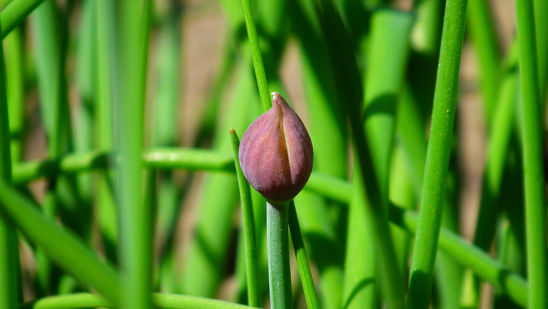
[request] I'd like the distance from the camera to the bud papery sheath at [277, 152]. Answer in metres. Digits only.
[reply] 0.080
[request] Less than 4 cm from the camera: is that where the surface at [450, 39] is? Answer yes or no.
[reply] no
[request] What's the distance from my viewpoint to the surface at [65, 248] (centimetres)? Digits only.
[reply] 7.0
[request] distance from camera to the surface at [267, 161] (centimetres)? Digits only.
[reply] 8.1
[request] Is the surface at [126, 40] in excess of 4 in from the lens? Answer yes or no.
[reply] no
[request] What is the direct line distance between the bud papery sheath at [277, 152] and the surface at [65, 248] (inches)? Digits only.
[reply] 1.2
